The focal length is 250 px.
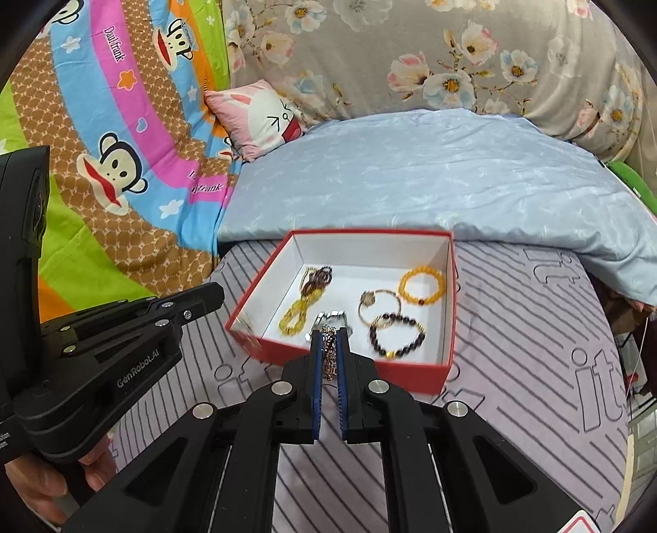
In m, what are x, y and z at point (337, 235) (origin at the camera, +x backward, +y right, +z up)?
(-0.350, 0.010, 0.056)

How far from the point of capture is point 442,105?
2.650 ft

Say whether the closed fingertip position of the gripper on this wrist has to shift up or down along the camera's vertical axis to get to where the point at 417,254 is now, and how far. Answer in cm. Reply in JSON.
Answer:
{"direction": "up", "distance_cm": 6.5}

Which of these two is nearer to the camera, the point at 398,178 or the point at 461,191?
the point at 461,191

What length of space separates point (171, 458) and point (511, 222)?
1.490 ft

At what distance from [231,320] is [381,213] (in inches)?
11.05

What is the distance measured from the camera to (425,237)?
0.304m

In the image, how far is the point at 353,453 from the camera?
0.194 meters

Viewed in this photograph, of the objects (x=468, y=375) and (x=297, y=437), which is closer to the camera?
(x=297, y=437)

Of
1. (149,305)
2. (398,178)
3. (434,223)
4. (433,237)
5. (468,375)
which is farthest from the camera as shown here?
(398,178)

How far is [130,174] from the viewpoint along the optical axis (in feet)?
1.381

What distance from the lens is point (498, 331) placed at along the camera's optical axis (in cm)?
24.0

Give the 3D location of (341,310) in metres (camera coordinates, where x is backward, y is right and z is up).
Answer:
(-0.320, 0.014, -0.044)

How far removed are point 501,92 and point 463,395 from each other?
111.1 centimetres

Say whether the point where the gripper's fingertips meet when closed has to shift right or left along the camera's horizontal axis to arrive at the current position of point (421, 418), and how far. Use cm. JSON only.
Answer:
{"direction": "right", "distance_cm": 2.4}

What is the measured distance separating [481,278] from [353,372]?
0.290 m

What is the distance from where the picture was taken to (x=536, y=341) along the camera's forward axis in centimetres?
21.2

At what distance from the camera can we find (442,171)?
0.480 meters

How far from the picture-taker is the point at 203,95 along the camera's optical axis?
659 millimetres

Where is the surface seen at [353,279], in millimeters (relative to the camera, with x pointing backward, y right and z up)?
(-357, 33, -5)

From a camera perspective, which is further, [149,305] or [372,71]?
[372,71]

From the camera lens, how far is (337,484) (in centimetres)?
17.3

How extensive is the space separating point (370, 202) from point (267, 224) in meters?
0.194

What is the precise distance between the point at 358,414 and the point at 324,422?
187 mm

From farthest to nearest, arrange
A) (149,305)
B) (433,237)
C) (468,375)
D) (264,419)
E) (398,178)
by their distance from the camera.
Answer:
(398,178) > (433,237) > (468,375) > (149,305) > (264,419)

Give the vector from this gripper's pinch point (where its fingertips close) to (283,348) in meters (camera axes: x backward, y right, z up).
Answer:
(-0.101, -0.045, -0.032)

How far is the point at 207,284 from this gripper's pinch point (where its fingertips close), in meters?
0.087
